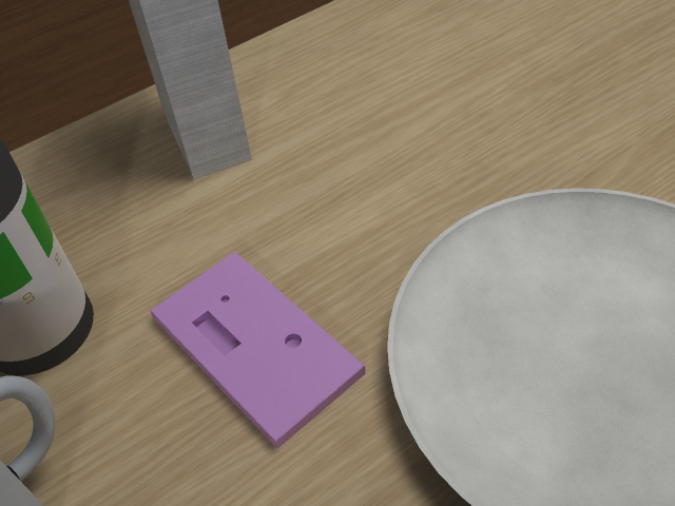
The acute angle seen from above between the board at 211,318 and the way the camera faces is 38°.
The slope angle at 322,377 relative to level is 0°.
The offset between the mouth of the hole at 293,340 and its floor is 0.005 m.
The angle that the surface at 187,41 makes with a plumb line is 0°.
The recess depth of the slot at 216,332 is 0.006 m.
